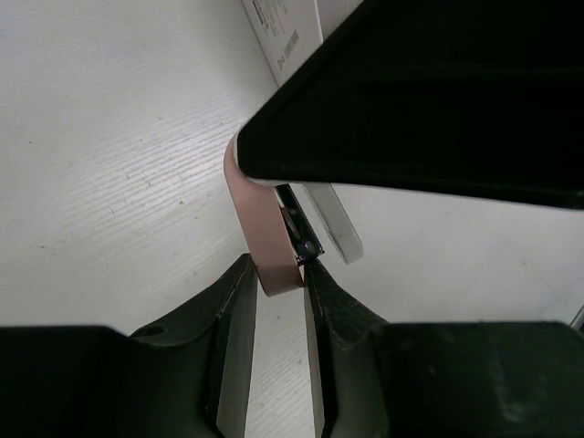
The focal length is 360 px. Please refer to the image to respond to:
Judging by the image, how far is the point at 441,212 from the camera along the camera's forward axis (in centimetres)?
34.1

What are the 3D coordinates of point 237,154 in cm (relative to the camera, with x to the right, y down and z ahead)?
(-1.5, -1.8, 9.3)

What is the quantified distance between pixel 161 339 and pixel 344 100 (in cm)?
6.2

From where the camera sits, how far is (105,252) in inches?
8.94

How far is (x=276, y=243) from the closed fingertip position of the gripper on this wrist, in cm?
2.2

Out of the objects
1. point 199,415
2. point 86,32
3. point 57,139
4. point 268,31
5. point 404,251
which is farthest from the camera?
point 404,251

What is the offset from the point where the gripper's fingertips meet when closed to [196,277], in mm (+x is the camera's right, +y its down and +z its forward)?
(-62, 21, 96)

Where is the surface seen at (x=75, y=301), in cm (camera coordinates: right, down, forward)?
(-13.4, 4.7, 21.6)

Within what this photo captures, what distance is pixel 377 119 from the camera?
0.078 meters

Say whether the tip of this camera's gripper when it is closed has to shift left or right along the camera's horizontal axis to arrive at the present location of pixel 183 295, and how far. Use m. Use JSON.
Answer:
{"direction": "left", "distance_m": 0.069}

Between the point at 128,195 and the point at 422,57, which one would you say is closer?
the point at 422,57

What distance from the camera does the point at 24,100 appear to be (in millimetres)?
227

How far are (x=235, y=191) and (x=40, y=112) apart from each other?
186mm

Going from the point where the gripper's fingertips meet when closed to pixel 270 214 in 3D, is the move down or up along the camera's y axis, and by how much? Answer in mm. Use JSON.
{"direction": "up", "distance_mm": 20}

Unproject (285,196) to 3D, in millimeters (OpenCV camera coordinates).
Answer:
(-3, -10, 132)

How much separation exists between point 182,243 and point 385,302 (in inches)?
6.68

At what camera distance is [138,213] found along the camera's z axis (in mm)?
239

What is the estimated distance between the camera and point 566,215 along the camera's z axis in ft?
1.357

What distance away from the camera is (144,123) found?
0.828 ft

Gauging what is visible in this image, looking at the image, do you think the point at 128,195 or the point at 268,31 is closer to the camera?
the point at 128,195

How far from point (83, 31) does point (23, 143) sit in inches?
3.63

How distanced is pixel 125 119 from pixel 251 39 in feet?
0.417

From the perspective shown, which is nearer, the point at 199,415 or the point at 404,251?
the point at 199,415

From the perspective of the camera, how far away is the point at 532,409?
2.9cm

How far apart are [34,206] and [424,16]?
9.41 inches

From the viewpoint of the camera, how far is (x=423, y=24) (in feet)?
0.236

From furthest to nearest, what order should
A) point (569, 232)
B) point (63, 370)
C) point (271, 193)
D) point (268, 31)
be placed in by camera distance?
point (569, 232), point (268, 31), point (271, 193), point (63, 370)
